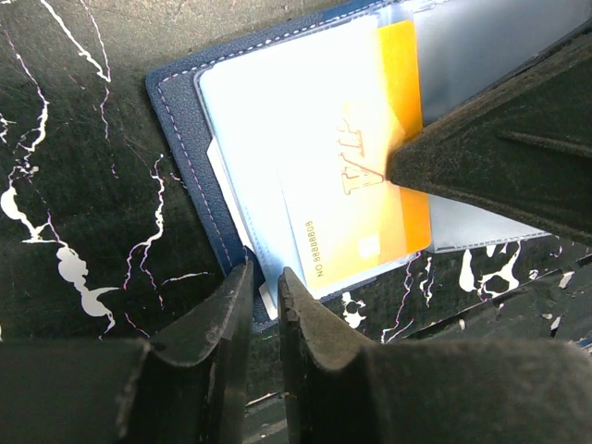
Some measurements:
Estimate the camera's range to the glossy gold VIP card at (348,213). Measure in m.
0.151
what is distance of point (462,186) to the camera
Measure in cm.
13.1
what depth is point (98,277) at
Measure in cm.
13.1
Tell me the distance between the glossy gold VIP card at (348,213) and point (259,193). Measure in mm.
35
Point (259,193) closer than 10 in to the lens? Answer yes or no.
yes
